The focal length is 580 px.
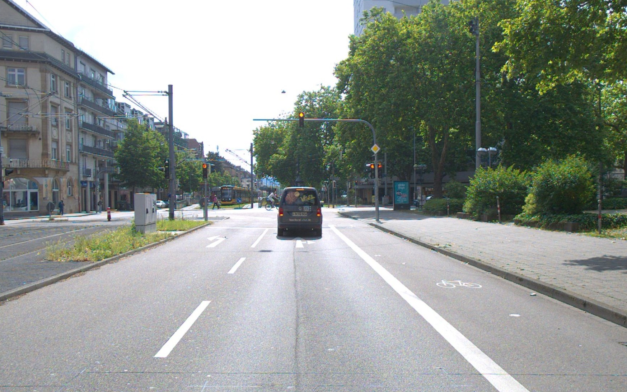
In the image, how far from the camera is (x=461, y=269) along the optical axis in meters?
12.4

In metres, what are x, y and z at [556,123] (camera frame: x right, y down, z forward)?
(22.00, -6.27, 52.56)

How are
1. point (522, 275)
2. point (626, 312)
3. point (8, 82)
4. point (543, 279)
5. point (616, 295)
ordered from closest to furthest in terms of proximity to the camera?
point (626, 312) → point (616, 295) → point (543, 279) → point (522, 275) → point (8, 82)

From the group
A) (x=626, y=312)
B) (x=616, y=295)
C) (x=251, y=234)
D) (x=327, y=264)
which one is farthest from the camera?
(x=251, y=234)

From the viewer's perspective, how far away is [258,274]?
1137 cm

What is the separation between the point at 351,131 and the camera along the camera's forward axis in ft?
176

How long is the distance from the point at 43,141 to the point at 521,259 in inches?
2307

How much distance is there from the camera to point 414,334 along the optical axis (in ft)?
21.8

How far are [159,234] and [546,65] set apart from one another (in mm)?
13388

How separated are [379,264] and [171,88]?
2352 cm

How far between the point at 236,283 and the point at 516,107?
41.1m

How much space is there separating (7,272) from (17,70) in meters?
56.8

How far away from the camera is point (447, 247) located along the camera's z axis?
1621 centimetres

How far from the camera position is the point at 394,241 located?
1973 centimetres

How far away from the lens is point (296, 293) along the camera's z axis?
9.31 metres

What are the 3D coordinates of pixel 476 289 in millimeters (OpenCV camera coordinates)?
(2716, 1496, 9682)

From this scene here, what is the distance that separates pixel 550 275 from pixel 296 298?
4.67 meters

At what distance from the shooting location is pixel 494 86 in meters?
52.8

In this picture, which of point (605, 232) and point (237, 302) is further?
point (605, 232)

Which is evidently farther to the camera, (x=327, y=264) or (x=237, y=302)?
(x=327, y=264)

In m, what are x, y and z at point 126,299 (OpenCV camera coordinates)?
(-2.80, 1.48, 8.66)

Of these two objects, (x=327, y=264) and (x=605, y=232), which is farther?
(x=605, y=232)

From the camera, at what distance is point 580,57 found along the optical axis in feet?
53.4
